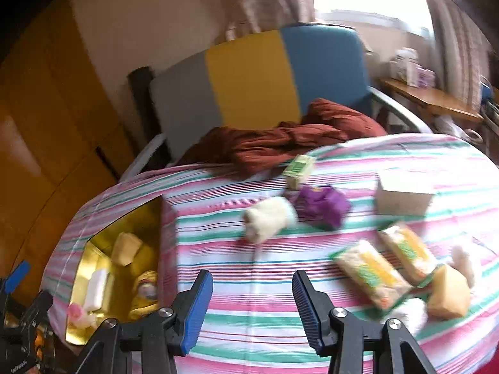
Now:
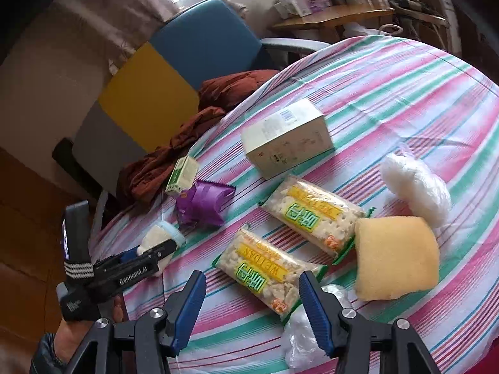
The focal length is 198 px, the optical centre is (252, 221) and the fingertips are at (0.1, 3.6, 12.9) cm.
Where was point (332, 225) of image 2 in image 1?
[423, 263]
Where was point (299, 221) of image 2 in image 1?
[404, 252]
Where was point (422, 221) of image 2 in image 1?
[466, 281]
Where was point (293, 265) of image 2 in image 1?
[397, 278]
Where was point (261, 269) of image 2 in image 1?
[377, 273]
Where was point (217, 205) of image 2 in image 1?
[342, 212]
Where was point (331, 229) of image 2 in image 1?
[422, 266]
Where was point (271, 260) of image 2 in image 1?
[385, 270]
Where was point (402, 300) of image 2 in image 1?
[447, 322]
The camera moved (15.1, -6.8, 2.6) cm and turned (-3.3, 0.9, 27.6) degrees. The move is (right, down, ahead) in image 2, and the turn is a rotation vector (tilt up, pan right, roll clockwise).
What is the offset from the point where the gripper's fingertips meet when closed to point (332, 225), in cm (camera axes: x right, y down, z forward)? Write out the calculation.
Match in image 1: (423, 263)
Lens distortion: too large to triangulate
Depth ≈ 16.1 cm
Right of the camera ≈ 6.9 cm
Down from the camera ≈ 0.3 cm
Offset = (right, down, depth) - fingertips = (6.9, 0.3, 16.1) - (0.1, 3.6, 12.9) = (6.8, -3.3, 3.2) cm
Would closing now pinch that exact spot? no
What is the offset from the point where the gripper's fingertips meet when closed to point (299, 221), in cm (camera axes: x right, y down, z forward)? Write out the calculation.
Match in image 1: (404, 252)
Lens distortion: too large to triangulate
Depth ≈ 17.9 cm
Right of the camera ≈ 4.4 cm
Down from the camera ≈ 0.0 cm
Offset = (right, down, depth) - fingertips = (4.4, 0.0, 17.9) - (0.1, 3.6, 12.9) = (4.3, -3.6, 5.0) cm
Would closing now pinch that exact spot? no
